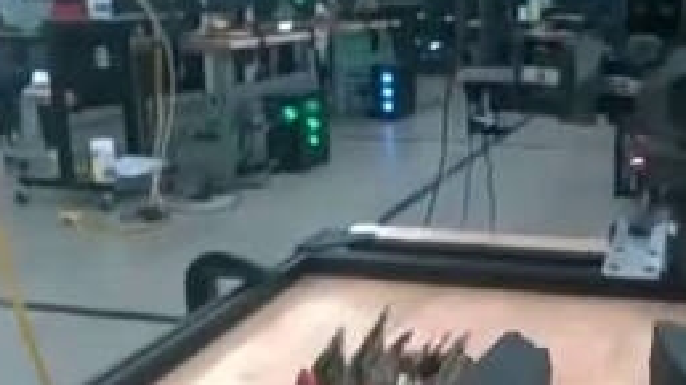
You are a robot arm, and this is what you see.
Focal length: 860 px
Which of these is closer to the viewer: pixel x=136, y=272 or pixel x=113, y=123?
pixel x=136, y=272

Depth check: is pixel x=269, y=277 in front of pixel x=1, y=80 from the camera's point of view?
yep

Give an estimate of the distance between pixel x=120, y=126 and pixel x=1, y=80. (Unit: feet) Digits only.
2

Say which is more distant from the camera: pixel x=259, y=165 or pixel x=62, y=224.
pixel x=259, y=165

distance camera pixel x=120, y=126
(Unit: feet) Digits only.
16

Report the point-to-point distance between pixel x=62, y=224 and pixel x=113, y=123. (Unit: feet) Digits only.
3

